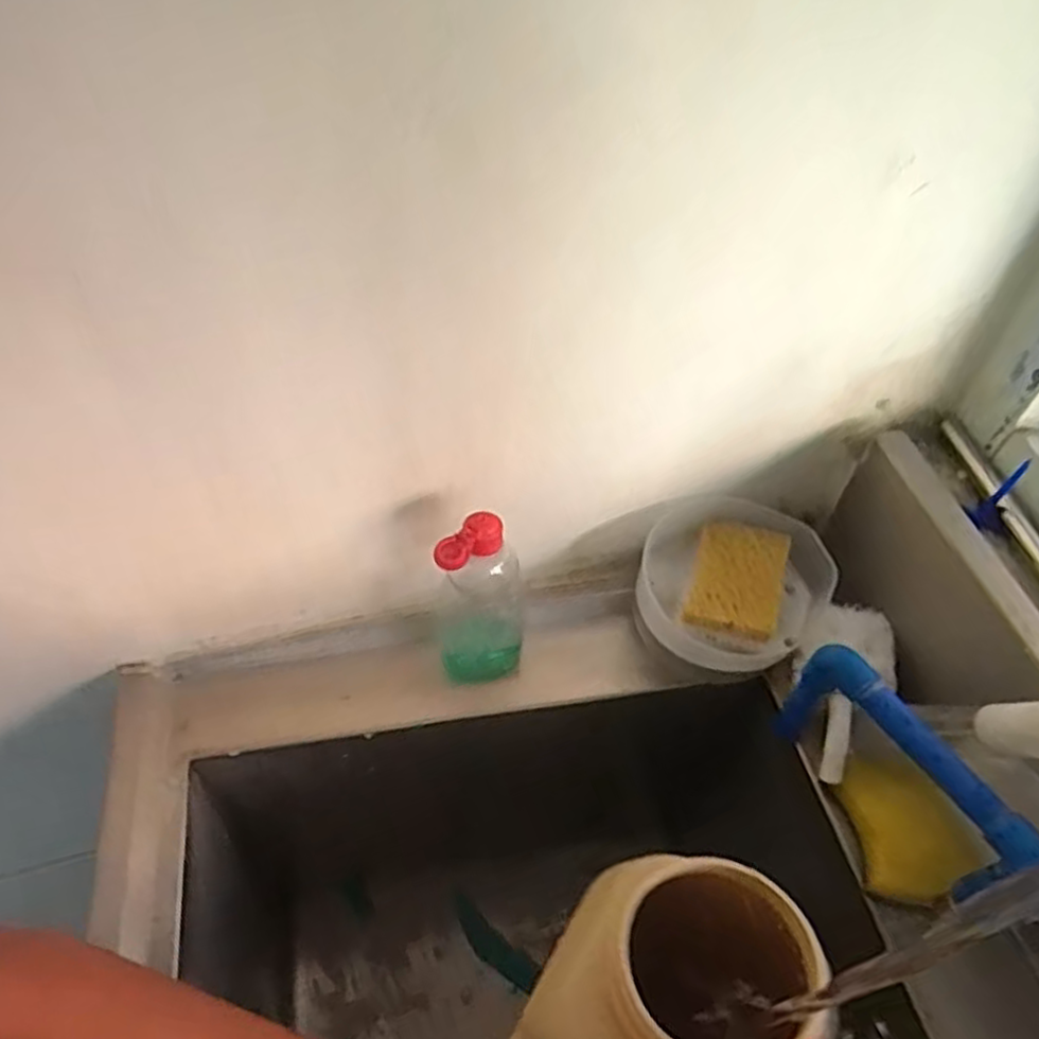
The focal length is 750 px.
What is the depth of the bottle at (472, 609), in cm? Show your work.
Edges: (472, 513), (484, 683)
Real size ≈ 12.8 cm
Apparent size = √((484 - 472)² + (683 - 513)²) = 170 px
Depth = focal length · real size / apparent size = 750 · 12.8 / 170 = 56.5 cm
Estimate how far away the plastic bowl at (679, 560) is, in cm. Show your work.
Edges: (635, 583), (837, 583)
Real size ≈ 16.3 cm
Apparent size = 837 - 635 = 202 px
Depth = focal length · real size / apparent size = 750 · 16.3 / 202 = 60.5 cm
